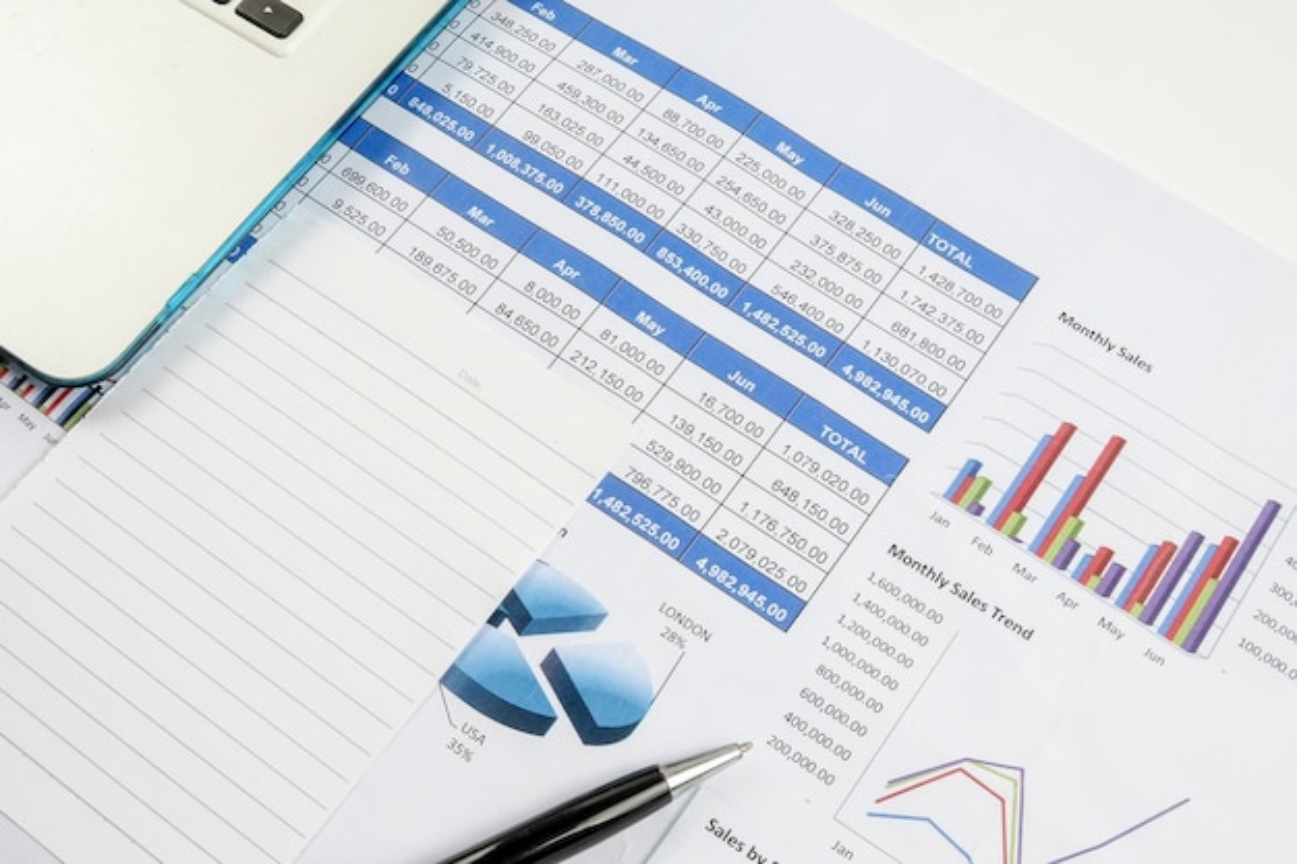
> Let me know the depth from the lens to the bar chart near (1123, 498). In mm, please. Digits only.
481
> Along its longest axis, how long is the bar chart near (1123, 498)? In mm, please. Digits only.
69
